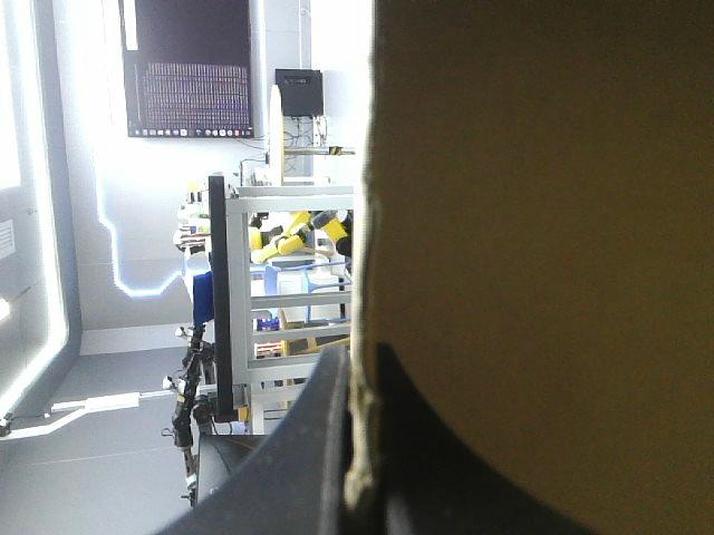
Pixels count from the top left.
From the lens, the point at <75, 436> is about 3.828 m away.
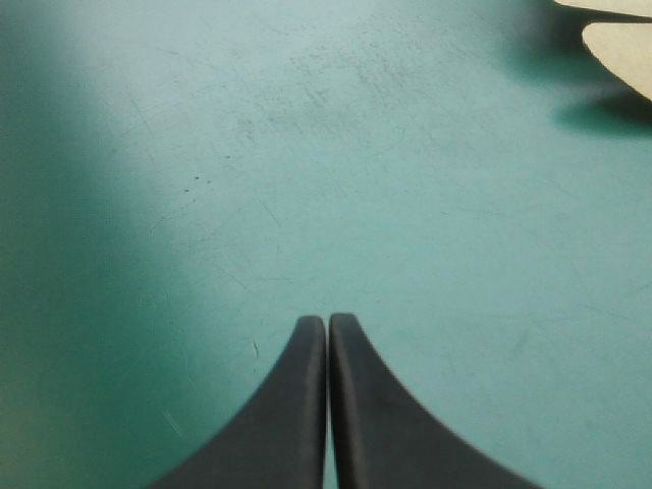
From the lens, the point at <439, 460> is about 0.063 m away.
